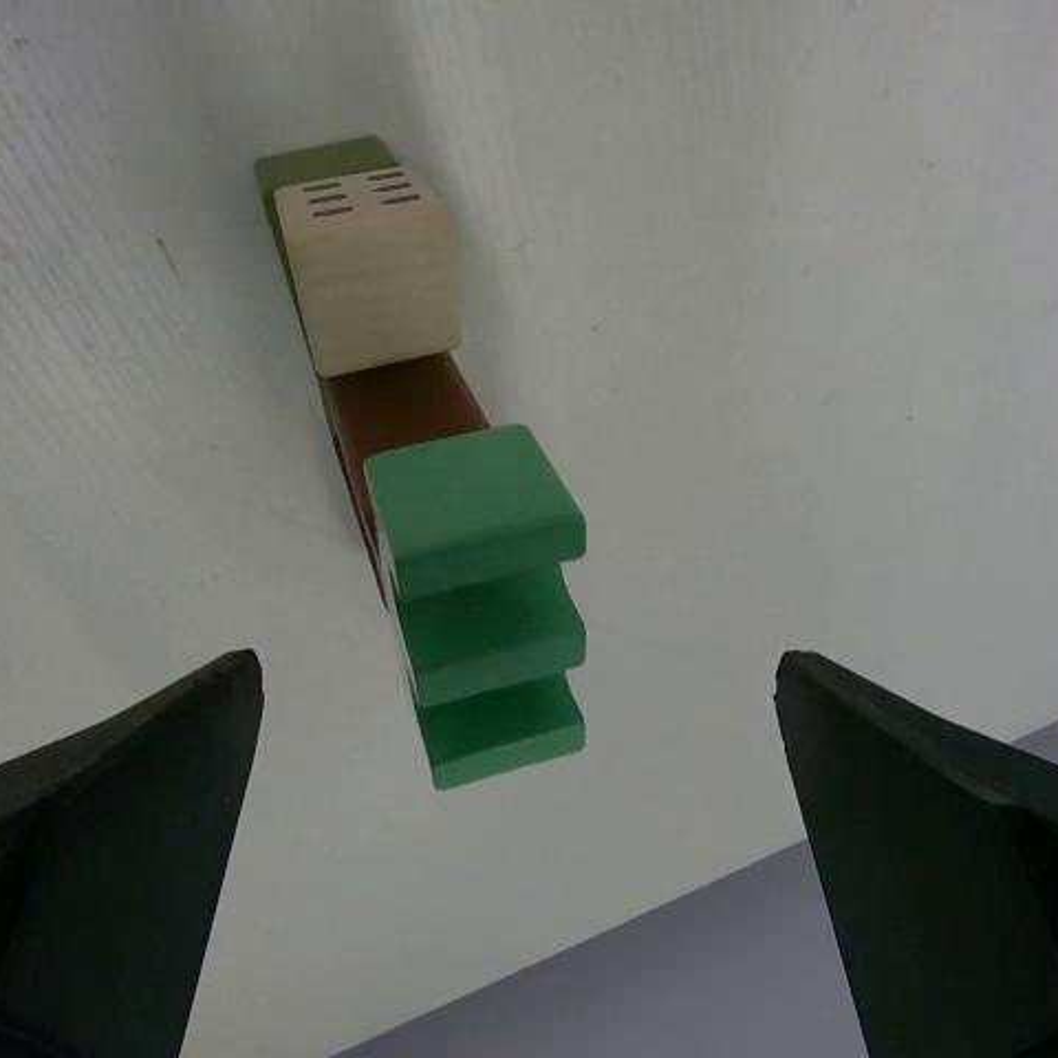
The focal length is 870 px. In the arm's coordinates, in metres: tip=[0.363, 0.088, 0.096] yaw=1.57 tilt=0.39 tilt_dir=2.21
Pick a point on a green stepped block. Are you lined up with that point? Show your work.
Green stepped block: at (501, 633)
Where the gripper would land: (527, 647)
Offset right in the picture: about -0.005 m
Offset up in the picture: about 0.007 m
Picture right, in the arm's axes = (cos(yaw), sin(yaw)) = (cos(1.57), sin(1.57)) = (0.001, 1.000)
Picture up, in the arm's axes = (-sin(yaw), cos(yaw)) = (-1.000, 0.001)
Move = offset right * picture right + offset up * picture up = -0.005 * (0.001, 1.000) + 0.007 * (-1.000, 0.001) = (-0.007, -0.005) m
Goal = tip + move = (0.363, 0.088) + (-0.007, -0.005) = (0.356, 0.083) m
Distance to move = sqrt((-0.007)^2 + (-0.005)^2) = 0.009 m
Lined up (within 0.02 m)? 0.009 < 0.02, so yes
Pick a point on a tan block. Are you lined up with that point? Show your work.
Tan block: at (369, 241)
Where the gripper would land: (527, 647)
Offset right in the picture: about -0.012 m
Offset up in the picture: about 0.055 m
Picture right, in the arm's axes = (cos(yaw), sin(yaw)) = (cos(1.57), sin(1.57)) = (0.001, 1.000)
Picture up, in the arm's axes = (-sin(yaw), cos(yaw)) = (-1.000, 0.001)
Move = offset right * picture right + offset up * picture up = -0.012 * (0.001, 1.000) + 0.055 * (-1.000, 0.001) = (-0.055, -0.012) m
Goal = tip + move = (0.363, 0.088) + (-0.055, -0.012) = (0.308, 0.076) m
Distance to move = sqrt((-0.055)^2 + (-0.012)^2) = 0.056 m
Lined up (within 0.02 m)? 0.056 >= 0.02, so no
